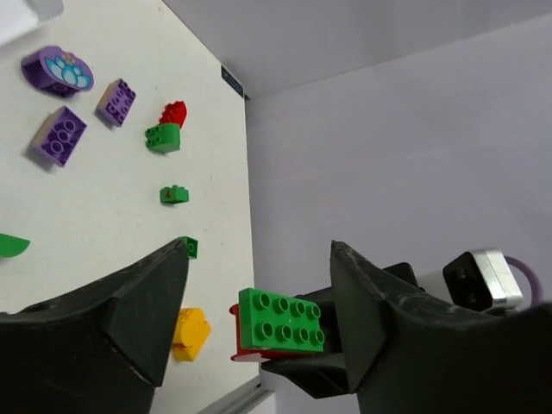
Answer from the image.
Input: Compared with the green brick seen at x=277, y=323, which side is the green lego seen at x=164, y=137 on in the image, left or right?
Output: left
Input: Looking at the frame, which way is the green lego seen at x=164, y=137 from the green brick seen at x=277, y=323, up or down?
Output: up
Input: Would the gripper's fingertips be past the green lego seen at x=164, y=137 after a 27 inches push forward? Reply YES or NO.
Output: YES
